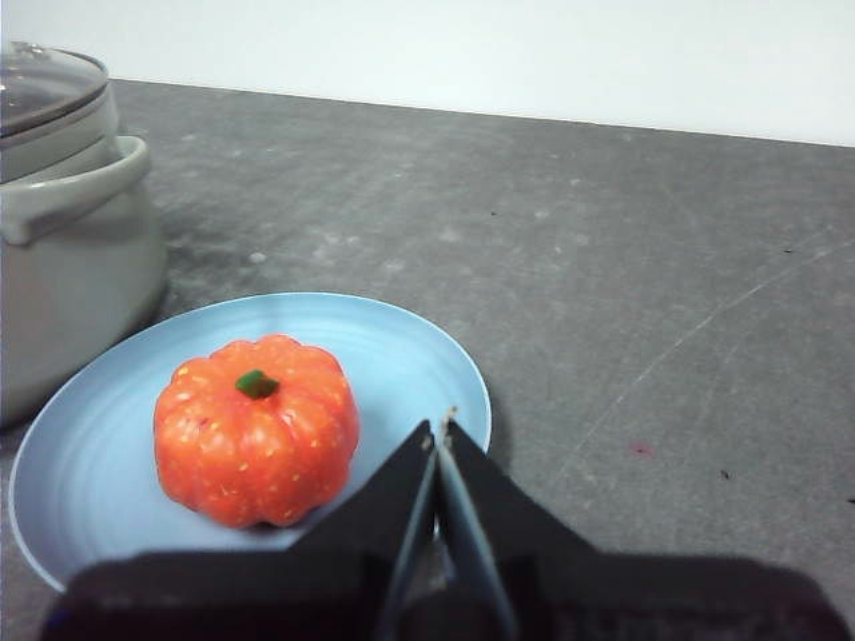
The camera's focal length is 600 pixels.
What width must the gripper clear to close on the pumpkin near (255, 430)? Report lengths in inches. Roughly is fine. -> 3
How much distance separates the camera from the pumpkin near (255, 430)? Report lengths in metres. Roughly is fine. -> 0.22
